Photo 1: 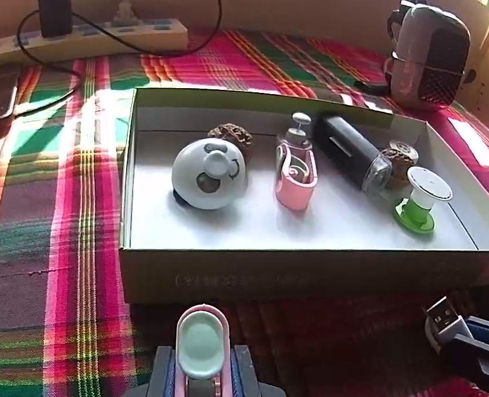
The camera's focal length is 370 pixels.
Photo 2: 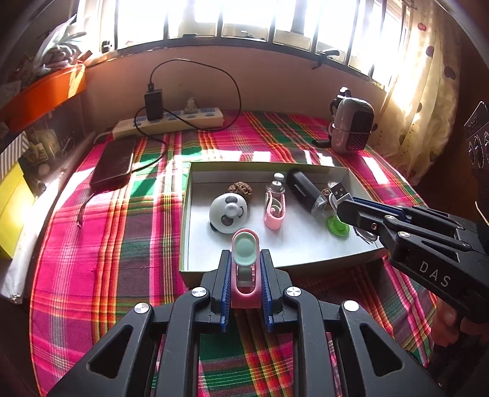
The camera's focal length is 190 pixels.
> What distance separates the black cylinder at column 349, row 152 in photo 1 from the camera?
24.0 cm
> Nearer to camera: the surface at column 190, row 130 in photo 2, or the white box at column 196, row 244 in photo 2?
the white box at column 196, row 244 in photo 2
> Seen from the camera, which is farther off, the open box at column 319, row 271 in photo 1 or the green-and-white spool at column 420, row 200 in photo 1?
the green-and-white spool
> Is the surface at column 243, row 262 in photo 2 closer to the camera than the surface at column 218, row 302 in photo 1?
yes
